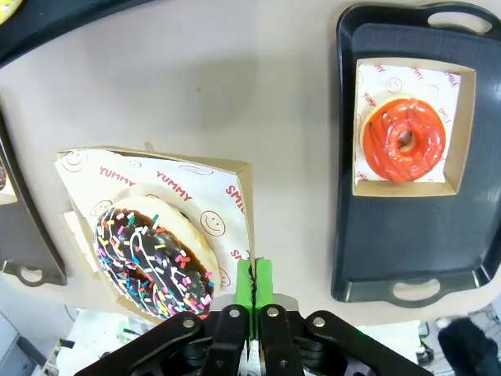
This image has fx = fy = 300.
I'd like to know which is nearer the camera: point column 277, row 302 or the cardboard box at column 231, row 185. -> point column 277, row 302
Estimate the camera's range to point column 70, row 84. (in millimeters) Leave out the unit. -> 319
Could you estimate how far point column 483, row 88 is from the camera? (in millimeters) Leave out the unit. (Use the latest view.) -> 258
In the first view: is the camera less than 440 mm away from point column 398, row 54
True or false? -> True.
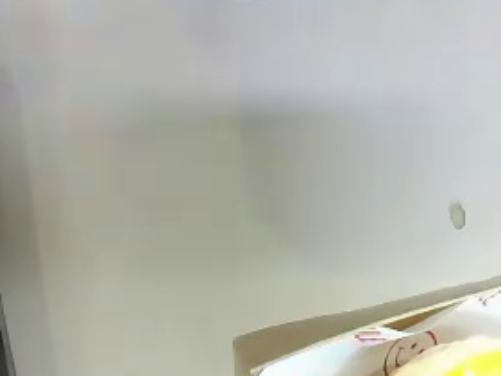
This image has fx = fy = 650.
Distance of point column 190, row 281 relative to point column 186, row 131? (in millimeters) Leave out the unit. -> 80
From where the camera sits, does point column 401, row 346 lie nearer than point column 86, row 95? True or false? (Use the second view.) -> True.
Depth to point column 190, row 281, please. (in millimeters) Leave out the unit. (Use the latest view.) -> 341
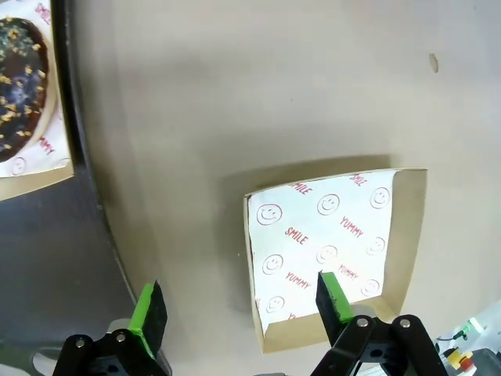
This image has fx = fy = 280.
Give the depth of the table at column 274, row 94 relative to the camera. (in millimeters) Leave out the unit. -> 171
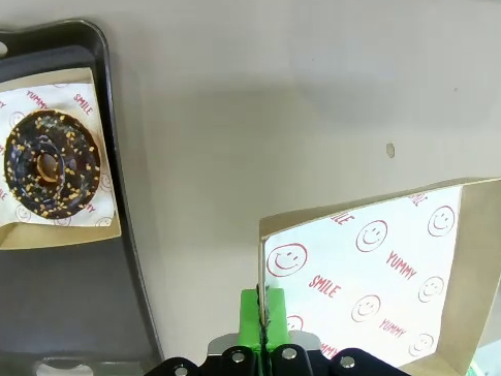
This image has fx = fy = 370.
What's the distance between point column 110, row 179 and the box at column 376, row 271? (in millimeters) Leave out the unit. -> 225
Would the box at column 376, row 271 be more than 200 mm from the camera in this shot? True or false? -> False.
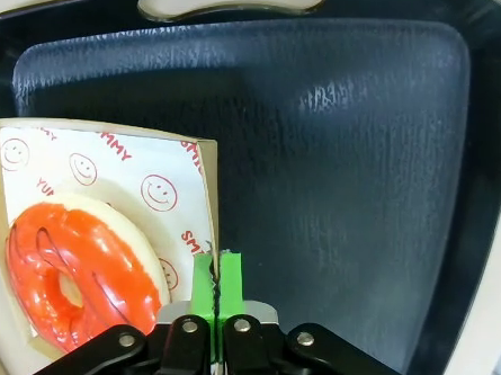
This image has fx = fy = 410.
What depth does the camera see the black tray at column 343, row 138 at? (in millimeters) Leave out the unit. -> 209
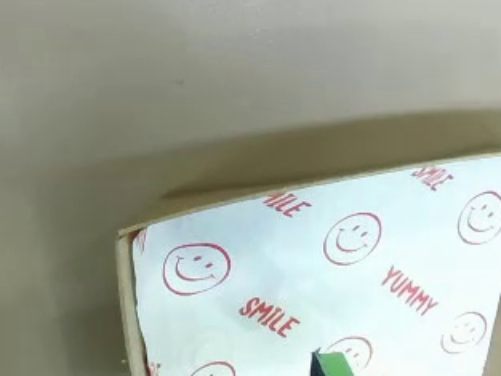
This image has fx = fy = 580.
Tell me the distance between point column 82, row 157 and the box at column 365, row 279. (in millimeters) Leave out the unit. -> 89
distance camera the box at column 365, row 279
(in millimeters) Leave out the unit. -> 169
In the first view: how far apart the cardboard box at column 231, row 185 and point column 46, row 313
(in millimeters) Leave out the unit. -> 3106
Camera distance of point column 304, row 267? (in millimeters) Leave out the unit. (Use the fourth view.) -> 150
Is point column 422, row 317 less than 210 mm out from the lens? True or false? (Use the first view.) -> False.
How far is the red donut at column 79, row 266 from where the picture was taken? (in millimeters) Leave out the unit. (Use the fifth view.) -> 157
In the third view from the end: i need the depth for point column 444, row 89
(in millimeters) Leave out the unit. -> 335
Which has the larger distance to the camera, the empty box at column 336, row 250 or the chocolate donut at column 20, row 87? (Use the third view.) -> empty box
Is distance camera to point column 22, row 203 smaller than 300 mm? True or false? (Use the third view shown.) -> True.
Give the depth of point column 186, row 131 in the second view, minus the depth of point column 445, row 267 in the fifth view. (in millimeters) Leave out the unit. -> 80
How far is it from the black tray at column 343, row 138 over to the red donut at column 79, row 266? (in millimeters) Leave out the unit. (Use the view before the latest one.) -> 143
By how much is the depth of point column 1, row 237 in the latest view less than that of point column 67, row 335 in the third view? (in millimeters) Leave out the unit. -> 72
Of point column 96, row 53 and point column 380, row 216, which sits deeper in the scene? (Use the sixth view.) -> point column 380, row 216
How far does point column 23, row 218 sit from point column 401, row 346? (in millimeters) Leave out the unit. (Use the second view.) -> 227
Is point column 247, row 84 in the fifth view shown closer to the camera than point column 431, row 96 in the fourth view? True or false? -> True.
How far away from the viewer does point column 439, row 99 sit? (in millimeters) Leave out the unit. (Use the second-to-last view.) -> 200
